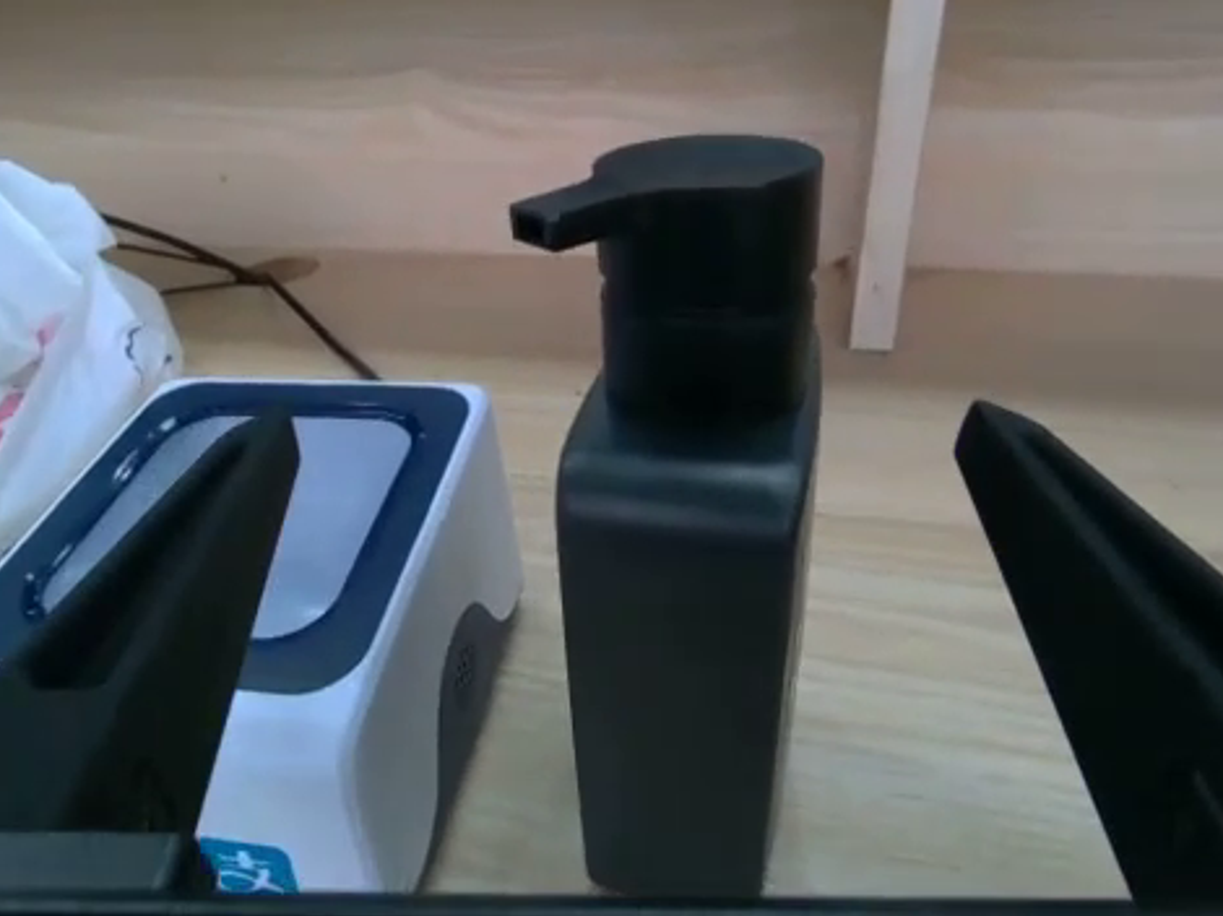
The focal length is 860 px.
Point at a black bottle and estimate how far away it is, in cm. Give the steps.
Location: (688, 464)
Opposite edges: (557, 514), (809, 517)
Apparent span = √((809 - 557)² + (517 - 514)²) = 252 px
Actual span ≈ 3.3 cm
Depth = focal length · actual span / apparent span = 860 · 3.3 / 252 = 11.3 cm
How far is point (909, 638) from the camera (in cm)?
22.2
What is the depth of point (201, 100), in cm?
49.9
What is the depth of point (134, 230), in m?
0.504
